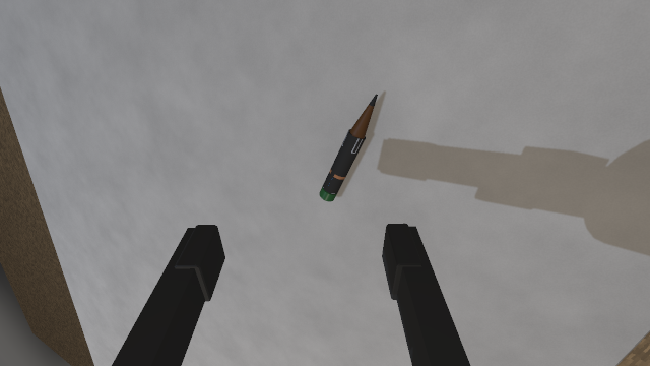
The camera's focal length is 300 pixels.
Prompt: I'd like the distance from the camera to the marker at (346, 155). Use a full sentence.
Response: Measured from the camera, the marker at (346, 155) is 207 millimeters away.

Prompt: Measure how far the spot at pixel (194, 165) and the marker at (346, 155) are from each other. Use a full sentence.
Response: A straight line from the spot at pixel (194, 165) to the marker at (346, 155) would be 170 millimeters long.

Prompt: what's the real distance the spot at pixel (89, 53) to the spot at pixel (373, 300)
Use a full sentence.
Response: The segment joining the spot at pixel (89, 53) and the spot at pixel (373, 300) has a length of 365 millimeters.

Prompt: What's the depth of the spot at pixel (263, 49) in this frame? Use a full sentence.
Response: Along the camera's viewing axis, the spot at pixel (263, 49) is 219 millimeters out.

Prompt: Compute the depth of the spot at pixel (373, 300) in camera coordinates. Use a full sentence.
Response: In this image, the depth of the spot at pixel (373, 300) is roughly 260 millimeters.

